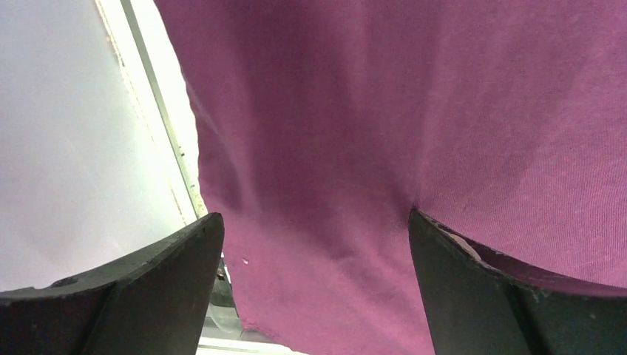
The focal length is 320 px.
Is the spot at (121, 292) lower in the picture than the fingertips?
yes

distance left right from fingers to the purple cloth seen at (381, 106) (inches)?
1.0 to the right

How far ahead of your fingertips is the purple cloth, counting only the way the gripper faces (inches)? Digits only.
0.6

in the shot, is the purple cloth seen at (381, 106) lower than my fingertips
no

